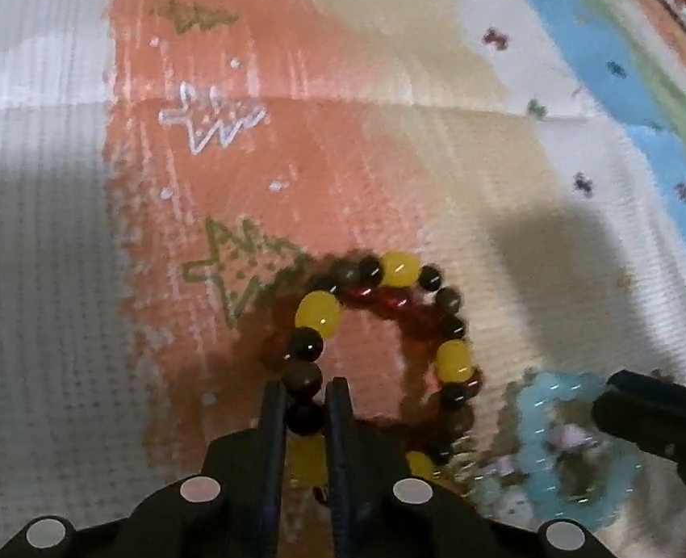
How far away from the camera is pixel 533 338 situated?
19.1 cm

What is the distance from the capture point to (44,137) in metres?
0.153

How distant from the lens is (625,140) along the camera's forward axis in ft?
0.962

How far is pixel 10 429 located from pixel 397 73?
0.227 metres

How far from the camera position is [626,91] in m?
0.336

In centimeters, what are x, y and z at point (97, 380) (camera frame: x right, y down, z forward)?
(-7.0, 2.9, 12.8)

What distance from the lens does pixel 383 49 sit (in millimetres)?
242

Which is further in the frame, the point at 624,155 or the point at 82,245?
the point at 624,155

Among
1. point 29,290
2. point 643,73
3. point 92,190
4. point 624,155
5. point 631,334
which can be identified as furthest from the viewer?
point 643,73

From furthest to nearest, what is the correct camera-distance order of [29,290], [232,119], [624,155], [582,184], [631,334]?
[624,155] → [582,184] → [631,334] → [232,119] → [29,290]

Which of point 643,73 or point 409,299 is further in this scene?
point 643,73

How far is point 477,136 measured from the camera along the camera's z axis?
235 mm

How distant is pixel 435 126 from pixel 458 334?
0.368ft

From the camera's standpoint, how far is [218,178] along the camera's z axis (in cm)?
17.2

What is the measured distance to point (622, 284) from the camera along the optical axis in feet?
0.746

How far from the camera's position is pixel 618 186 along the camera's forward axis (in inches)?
10.34

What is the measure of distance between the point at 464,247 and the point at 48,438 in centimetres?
16.5

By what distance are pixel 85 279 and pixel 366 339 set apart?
0.093 meters

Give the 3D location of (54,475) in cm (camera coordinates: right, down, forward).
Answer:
(-7.7, 5.4, 11.1)

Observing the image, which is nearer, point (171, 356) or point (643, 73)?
point (171, 356)

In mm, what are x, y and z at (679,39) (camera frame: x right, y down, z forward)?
(509, -350, 551)

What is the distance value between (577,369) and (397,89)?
0.154 meters
